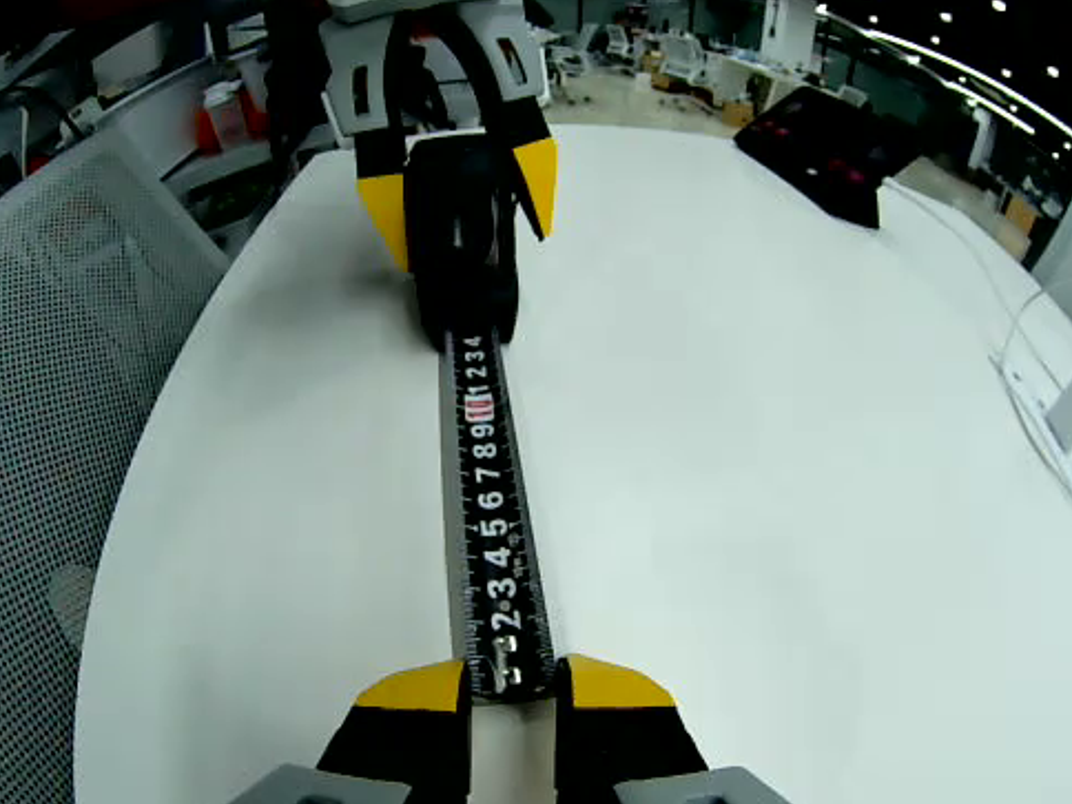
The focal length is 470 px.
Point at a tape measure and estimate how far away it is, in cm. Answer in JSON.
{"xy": [501, 590], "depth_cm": 12.8}
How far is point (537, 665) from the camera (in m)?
0.113
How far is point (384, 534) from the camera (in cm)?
15.3
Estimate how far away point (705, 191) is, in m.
0.328
